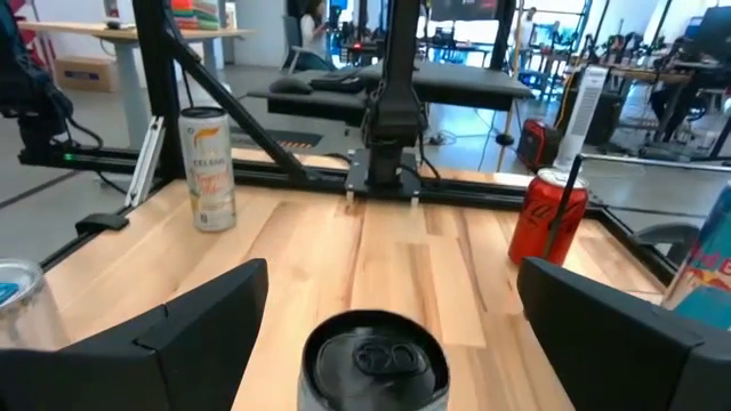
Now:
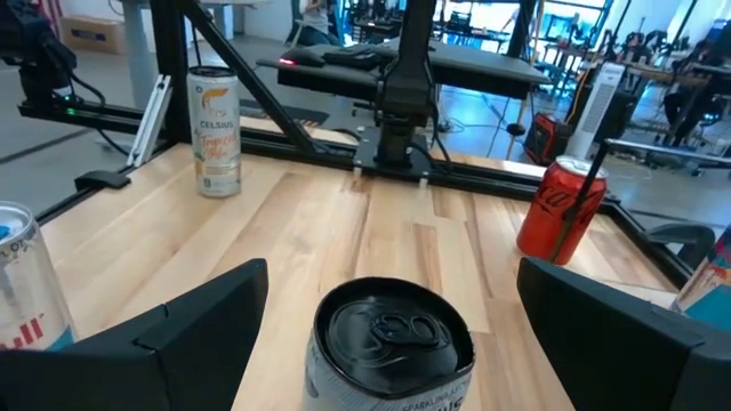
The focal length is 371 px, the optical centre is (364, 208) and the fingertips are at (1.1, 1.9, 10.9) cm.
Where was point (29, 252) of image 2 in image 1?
[37, 305]
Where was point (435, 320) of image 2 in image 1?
[415, 347]
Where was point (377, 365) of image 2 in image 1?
[360, 395]
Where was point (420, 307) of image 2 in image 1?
[401, 336]
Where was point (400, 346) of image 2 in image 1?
[381, 376]
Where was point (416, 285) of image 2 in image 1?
[397, 315]
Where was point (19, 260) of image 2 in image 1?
[29, 314]
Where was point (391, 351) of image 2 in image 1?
[372, 380]
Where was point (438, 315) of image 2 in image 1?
[417, 342]
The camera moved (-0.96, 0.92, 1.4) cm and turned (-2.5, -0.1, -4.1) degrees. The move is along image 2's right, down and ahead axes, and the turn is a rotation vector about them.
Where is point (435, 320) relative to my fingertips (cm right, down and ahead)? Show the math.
Same point in image 1: (415, 347)
Lens distortion: small
Without the rotation = (415, 347) rotated by (2.5, 0.1, 4.1) degrees = (406, 332)
Disparity in x = 406 - 435 = -29 px
Pixels from centre = 406 - 364 = 42 px
Depth = (focal length · move right - pixels from centre · move ahead) / disparity = (371 · (-0.96) - 42 · 1.4) / (-29) = (-356.16 - 58.8) / (-29) = -414.96 / (-29) = 14.3 cm
Right of the camera = (x - centre x) · depth / focal length = (435 - 364) · 14.3 / 371 = 2.7 cm
Down from the camera = (y - centre y) · depth / focal length = (320 - 208) · 14.3 / 371 = 4.3 cm
From the fingertips = (right, down, depth) - fingertips = (2.7, 4.3, 14.3) - (1.1, 1.9, 10.9) = (1.6, 2.4, 3.4) cm
Would the fingertips close on that exact spot? no
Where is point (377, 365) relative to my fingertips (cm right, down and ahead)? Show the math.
Same point in image 1: (360, 395)
Lens distortion: small
Without the rotation = (360, 395) rotated by (2.5, 0.1, 4.1) degrees = (348, 374)
Disparity in x = 348 - 377 = -29 px
Pixels from centre = 348 - 364 = -16 px
Depth = (focal length · move right - pixels from centre · move ahead) / disparity = (371 · (-0.96) - (-16) · 1.4) / (-29) = (-356.16 - (-22.4)) / (-29) = -333.76 / (-29) = 11.5 cm
Right of the camera = (x - centre x) · depth / focal length = (377 - 364) · 11.5 / 371 = 0.4 cm
Down from the camera = (y - centre y) · depth / focal length = (365 - 208) · 11.5 / 371 = 4.9 cm
From the fingertips = (right, down, depth) - fingertips = (0.4, 4.9, 11.5) - (1.1, 1.9, 10.9) = (-0.7, 3.0, 0.6) cm
Would the fingertips close on that exact spot? no
